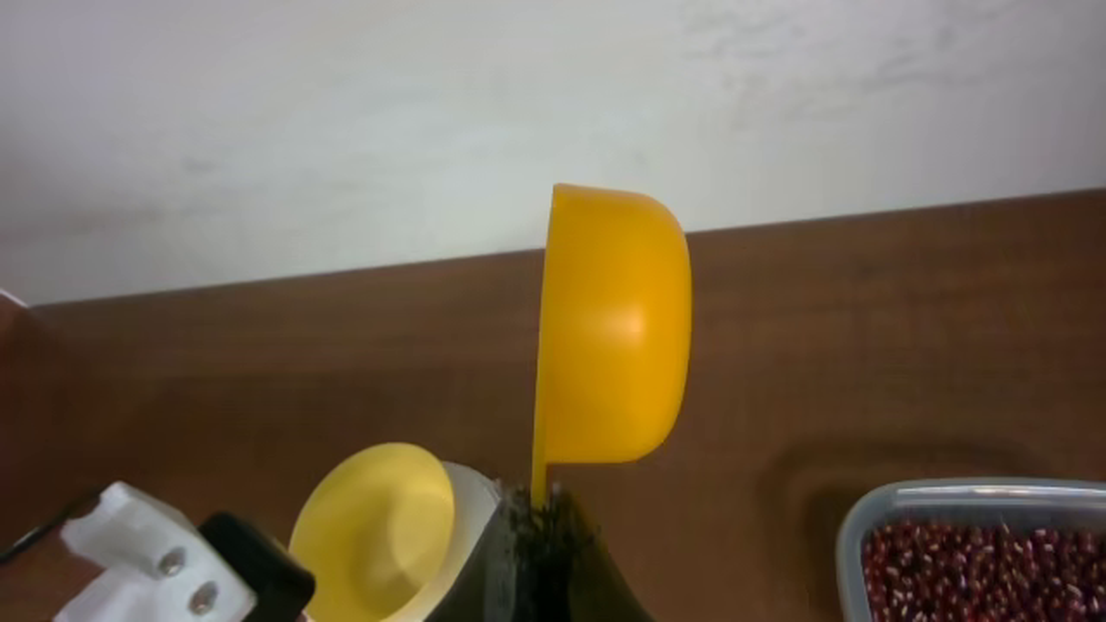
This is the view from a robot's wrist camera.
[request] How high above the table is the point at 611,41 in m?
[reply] 0.208
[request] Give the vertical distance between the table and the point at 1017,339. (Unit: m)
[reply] 0.000
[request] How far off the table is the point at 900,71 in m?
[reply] 0.140
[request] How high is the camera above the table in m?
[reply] 0.404
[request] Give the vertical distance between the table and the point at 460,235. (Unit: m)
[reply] 0.034
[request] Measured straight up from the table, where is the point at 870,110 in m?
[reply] 0.111
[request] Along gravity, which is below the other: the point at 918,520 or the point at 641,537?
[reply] point at 641,537
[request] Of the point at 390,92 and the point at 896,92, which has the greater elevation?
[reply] point at 390,92
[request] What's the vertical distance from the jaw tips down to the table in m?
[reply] 0.314
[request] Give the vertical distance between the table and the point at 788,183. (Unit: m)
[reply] 0.047
